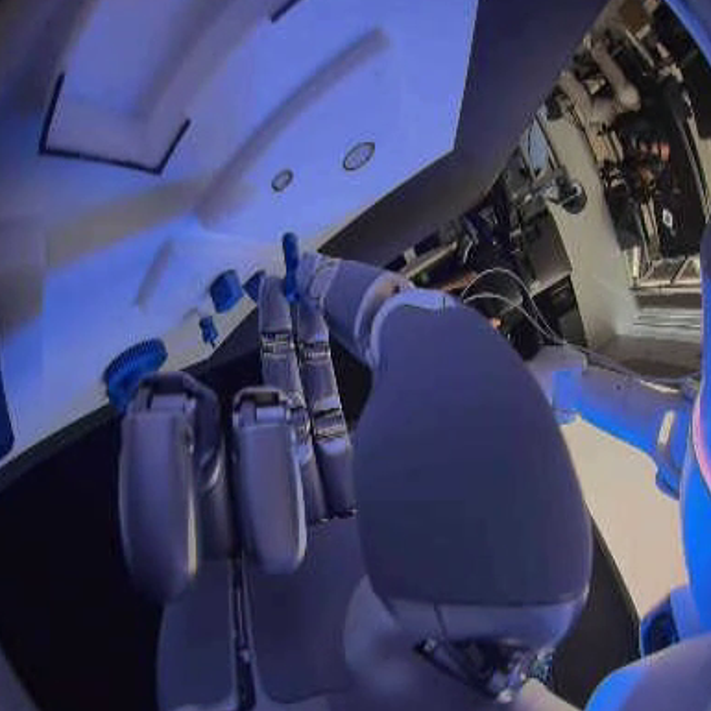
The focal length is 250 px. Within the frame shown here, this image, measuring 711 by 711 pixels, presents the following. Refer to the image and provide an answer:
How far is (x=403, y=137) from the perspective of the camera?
5.91 inches

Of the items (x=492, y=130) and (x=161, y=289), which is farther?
(x=492, y=130)

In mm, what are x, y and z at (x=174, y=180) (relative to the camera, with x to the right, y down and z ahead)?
(-77, -60, 80)

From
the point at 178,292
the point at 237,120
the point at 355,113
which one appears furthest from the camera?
the point at 178,292

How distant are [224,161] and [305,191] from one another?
0.209 ft

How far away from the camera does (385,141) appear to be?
0.472 feet

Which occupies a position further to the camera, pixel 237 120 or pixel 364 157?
pixel 364 157

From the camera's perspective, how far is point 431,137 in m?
0.168

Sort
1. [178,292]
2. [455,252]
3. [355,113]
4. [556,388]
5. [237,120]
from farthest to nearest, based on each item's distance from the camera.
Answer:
[455,252] → [556,388] → [178,292] → [355,113] → [237,120]

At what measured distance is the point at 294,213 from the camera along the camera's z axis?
6.37 inches

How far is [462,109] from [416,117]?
0.051 meters

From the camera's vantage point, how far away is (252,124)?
8.2 centimetres

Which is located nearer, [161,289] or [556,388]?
[161,289]

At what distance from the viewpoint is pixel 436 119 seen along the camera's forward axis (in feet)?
0.477

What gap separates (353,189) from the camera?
0.594 ft

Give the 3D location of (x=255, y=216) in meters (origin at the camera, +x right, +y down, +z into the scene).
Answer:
(-0.061, -0.067, 0.136)

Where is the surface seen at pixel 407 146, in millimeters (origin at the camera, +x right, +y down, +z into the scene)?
(38, -129, 164)

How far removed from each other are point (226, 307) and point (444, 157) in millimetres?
232

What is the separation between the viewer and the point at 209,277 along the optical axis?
6.22 inches

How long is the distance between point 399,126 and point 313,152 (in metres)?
0.065

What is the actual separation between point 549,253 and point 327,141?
1.616 meters

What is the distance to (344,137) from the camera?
120 millimetres

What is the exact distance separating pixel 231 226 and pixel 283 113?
65mm
